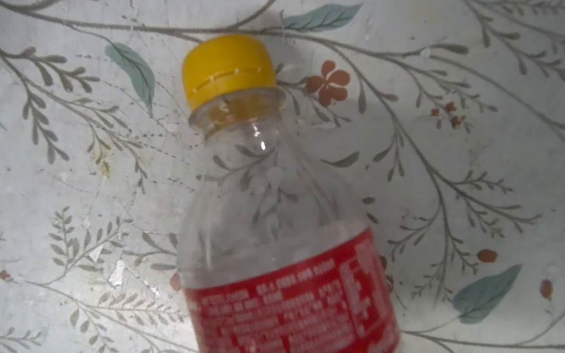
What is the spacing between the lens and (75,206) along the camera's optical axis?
0.122m

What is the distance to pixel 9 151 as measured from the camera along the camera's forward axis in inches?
4.71

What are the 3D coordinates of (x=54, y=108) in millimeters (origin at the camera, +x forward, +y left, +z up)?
(119, 86, 24)

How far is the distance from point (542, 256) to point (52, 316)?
208 millimetres

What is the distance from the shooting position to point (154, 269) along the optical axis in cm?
12.6

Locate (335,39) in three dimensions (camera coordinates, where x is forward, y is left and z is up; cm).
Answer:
(12.1, -2.0, 4.8)

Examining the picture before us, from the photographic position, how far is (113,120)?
0.120 m

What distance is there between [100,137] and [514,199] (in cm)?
16.7

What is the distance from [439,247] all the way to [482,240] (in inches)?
0.72

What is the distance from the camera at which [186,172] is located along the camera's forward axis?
12.3 centimetres

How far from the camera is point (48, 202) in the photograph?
0.122m

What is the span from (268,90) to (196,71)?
0.078 ft

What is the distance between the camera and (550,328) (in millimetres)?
135

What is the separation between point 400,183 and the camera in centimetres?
12.7

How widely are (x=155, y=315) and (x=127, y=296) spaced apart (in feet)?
0.045

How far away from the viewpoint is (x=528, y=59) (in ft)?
0.410

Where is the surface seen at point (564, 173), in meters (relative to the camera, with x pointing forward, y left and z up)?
(0.129, -0.115, 0.001)

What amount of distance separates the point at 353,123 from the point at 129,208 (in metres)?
0.094
